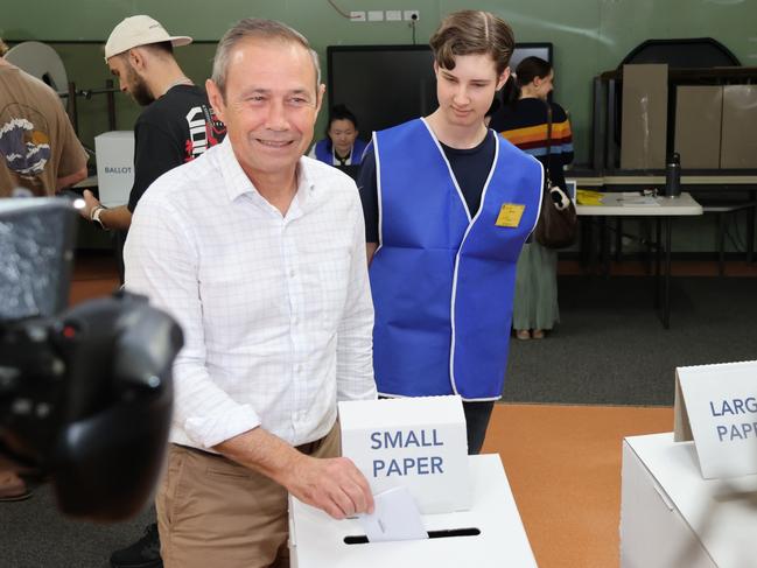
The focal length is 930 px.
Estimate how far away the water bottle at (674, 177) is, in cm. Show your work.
Endpoints: (674, 152), (672, 197)
True span ≈ 27.1 cm
Apparent span = √((674 - 672)² + (197 - 152)²) = 45 px
Depth = focal length × true span / apparent span = 930 × 27.1 / 45 = 560.1 cm
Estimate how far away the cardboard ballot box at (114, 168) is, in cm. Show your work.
Endpoints: (113, 130), (118, 206)
True span ≈ 38.7 cm
Apparent span = √((118 - 113)² + (206 - 130)²) = 76 px
Depth = focal length × true span / apparent span = 930 × 38.7 / 76 = 473.6 cm
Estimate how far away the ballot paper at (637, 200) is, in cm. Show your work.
Endpoints: (620, 200), (658, 201)
True span ≈ 22.4 cm
Apparent span = √((658 - 620)² + (201 - 200)²) = 38 px
Depth = focal length × true span / apparent span = 930 × 22.4 / 38 = 548.2 cm
